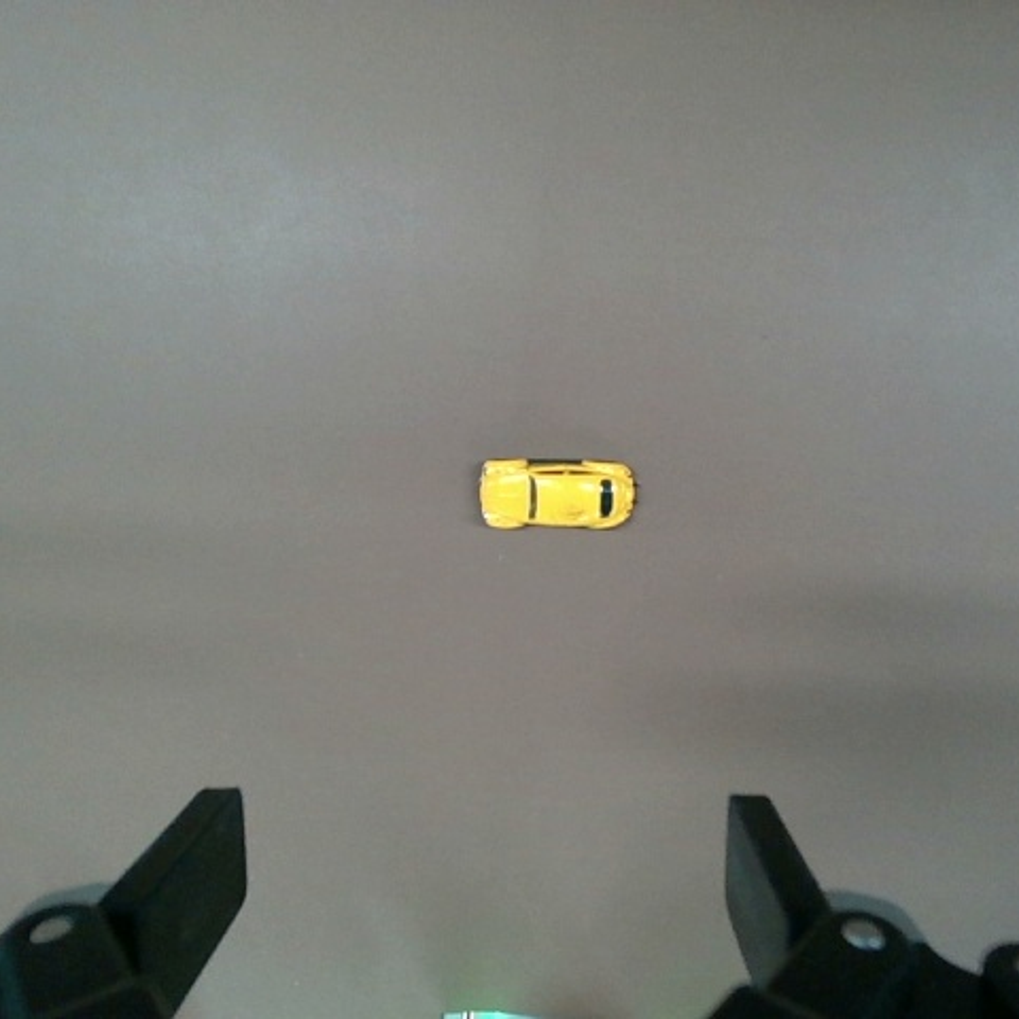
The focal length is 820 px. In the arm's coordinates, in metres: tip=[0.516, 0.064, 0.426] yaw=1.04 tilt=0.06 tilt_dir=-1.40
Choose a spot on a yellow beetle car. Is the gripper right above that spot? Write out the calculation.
Yellow beetle car: pixel (548, 493)
Spot straight below the gripper: (550, 511)
Offset right in the picture ≈ 0.000 m
Offset up in the picture ≈ 0.013 m
Picture right, in the arm's axes = (cos(yaw), sin(yaw)) = (cos(1.04), sin(1.04)) = (0.506, 0.862)
Picture up, in the arm's axes = (-sin(yaw), cos(yaw)) = (-0.862, 0.506)
Move = offset right * picture right + offset up * picture up = 0.000 * (0.506, 0.862) + 0.013 * (-0.862, 0.506) = (-0.011, 0.007) m
Goal = tip + move = (0.516, 0.064) + (-0.011, 0.007) = (0.505, 0.071) m
Distance to move = sqrt((-0.011)^2 + 0.007^2) = 0.013 m
Lined up (within 0.02 m)? 0.013 < 0.02, so yes
